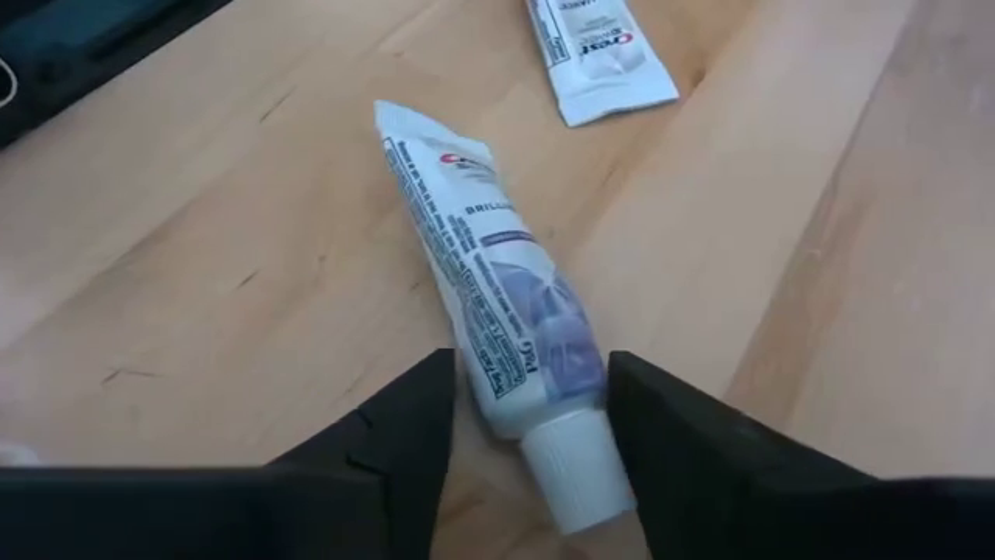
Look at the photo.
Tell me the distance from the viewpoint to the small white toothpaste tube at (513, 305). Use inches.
3.8 inches
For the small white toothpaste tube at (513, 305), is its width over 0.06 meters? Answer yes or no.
No
